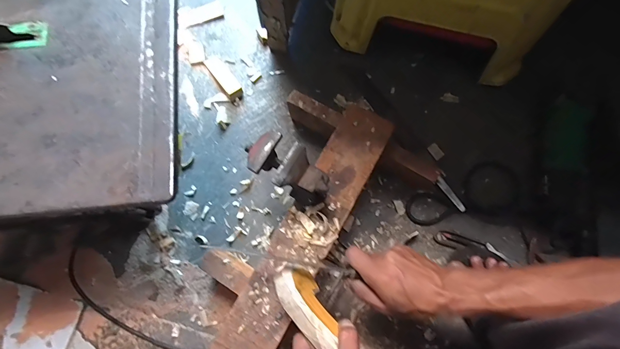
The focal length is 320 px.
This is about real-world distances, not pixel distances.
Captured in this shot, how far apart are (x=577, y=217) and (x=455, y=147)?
0.224 m

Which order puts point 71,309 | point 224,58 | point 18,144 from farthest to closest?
point 224,58, point 71,309, point 18,144

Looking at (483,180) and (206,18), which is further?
(206,18)

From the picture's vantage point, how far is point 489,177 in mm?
582

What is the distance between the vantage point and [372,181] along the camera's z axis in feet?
1.932

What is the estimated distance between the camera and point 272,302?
450 mm

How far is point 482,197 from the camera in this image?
0.579 m

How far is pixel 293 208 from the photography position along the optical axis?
0.477 m

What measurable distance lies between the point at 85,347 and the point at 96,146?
0.376m

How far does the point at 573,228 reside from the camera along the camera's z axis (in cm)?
53.4

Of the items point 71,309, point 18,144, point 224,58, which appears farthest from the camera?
point 224,58

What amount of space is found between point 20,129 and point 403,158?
0.500 m

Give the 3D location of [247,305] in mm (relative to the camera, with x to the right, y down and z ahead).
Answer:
(-86, 181, 450)

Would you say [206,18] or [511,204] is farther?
[206,18]

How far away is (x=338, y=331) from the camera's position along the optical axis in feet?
1.289

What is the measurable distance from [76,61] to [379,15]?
0.438 m

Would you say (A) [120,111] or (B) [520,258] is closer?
(A) [120,111]

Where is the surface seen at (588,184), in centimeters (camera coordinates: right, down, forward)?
(48.5, 1.7, 56.5)

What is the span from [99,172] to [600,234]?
2.437ft

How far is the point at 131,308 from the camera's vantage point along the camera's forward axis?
0.549 m

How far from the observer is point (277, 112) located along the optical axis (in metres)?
0.627

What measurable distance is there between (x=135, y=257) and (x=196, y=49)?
411 mm

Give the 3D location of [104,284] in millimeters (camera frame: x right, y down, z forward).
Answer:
(-350, 187, 553)
